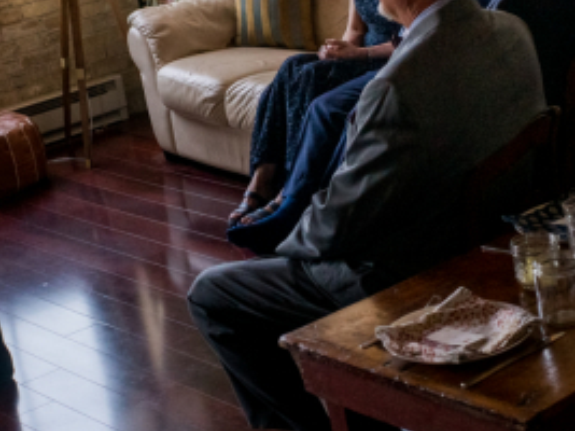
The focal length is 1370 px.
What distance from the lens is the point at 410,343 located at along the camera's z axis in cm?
233

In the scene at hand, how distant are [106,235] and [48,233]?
0.28m

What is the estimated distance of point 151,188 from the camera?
5.85 metres

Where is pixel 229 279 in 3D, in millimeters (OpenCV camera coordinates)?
(-130, 140, 3079)

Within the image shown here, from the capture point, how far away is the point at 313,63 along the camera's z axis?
4.79 metres

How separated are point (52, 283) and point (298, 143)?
104 centimetres

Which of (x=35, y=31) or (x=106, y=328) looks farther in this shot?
(x=35, y=31)

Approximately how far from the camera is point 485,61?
2770 mm

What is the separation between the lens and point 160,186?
5863mm

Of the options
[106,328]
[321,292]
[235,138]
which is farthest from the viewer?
[235,138]

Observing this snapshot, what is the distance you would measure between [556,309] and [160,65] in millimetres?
3883

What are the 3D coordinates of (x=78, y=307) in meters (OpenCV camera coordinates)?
(-0.71, 0.31, 4.67)

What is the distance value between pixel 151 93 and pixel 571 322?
4.03 meters

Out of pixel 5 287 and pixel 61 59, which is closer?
pixel 5 287

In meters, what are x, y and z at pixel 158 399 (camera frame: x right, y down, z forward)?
(-0.36, 0.51, 3.88)

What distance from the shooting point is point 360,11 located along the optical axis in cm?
500

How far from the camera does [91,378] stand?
4098 millimetres

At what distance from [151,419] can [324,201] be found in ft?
3.94

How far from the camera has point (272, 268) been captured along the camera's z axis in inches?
119

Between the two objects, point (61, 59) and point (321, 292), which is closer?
point (321, 292)

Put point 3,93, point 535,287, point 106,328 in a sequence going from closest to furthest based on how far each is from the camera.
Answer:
point 535,287
point 106,328
point 3,93

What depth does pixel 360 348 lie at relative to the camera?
240 centimetres

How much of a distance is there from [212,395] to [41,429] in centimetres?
47
